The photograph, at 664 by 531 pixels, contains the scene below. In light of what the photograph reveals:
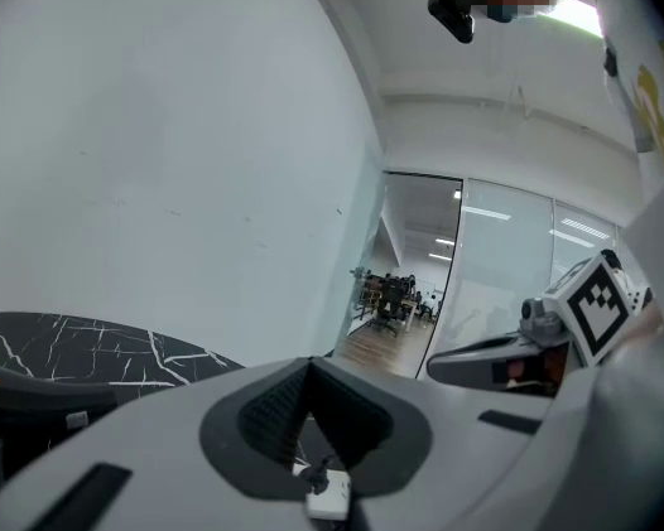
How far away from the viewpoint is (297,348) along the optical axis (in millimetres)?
1207

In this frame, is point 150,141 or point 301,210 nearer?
point 150,141

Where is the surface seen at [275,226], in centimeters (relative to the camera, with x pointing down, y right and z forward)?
(-17.3, -24.3, 79.8)

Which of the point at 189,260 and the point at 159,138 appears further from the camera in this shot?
the point at 189,260

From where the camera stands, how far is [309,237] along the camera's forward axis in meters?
1.06

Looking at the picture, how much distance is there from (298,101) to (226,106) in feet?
1.37

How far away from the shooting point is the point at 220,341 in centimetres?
63.1

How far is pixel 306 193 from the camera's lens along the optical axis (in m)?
0.94

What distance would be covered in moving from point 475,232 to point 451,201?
2.267 feet

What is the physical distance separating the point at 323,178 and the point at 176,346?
1.05 m

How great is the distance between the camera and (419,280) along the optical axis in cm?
418.3

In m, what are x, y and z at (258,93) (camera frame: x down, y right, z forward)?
(-0.637, -0.248, 0.526)

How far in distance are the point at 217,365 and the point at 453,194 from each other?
9.102 feet

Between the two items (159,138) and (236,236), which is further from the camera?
(236,236)

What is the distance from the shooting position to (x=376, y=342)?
9.599 ft

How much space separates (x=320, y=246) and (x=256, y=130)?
0.74 m

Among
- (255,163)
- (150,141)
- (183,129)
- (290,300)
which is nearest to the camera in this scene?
(150,141)

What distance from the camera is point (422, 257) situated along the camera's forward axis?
4.17 m

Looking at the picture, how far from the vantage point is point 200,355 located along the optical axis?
0.32m

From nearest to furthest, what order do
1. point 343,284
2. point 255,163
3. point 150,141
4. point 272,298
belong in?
point 150,141 < point 255,163 < point 272,298 < point 343,284

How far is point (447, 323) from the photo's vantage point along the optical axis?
5.897 feet

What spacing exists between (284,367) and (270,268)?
0.78m

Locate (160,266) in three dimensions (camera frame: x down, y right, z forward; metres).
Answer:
(0.002, -0.454, 0.390)
